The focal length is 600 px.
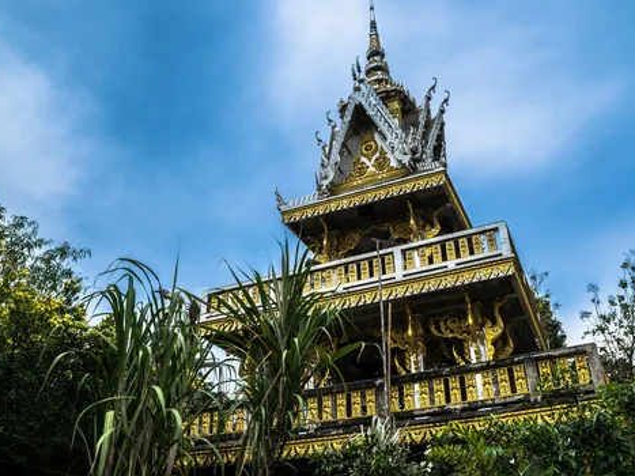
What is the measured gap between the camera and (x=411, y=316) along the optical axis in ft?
34.2

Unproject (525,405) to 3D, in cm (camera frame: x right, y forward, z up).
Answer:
(250, 706, -201)

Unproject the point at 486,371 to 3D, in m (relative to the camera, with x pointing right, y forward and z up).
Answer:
(2.15, 7.54, -1.71)

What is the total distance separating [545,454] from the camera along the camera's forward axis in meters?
3.98

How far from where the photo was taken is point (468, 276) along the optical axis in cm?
961

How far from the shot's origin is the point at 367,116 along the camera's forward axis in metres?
14.3

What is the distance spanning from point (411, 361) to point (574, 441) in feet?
20.8

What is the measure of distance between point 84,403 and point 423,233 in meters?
7.29

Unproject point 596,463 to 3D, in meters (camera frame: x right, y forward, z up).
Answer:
(1.82, 3.81, -1.47)

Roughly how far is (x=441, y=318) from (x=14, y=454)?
267 inches

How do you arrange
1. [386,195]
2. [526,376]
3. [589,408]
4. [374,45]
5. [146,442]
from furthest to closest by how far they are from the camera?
[374,45], [386,195], [526,376], [589,408], [146,442]

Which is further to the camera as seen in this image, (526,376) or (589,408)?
(526,376)

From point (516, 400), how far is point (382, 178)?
6918mm

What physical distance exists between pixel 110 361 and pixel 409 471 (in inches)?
90.2

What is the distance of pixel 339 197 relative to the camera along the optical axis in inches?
505

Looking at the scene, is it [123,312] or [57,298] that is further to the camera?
[57,298]

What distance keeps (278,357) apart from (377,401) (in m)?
4.28

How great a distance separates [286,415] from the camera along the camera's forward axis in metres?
3.86

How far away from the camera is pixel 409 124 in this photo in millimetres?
14998

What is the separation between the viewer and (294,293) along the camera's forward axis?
4180 mm

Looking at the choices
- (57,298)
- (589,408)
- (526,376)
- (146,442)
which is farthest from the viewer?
(57,298)

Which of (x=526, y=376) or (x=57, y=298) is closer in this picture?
(x=526, y=376)

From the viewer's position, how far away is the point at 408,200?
40.7 feet
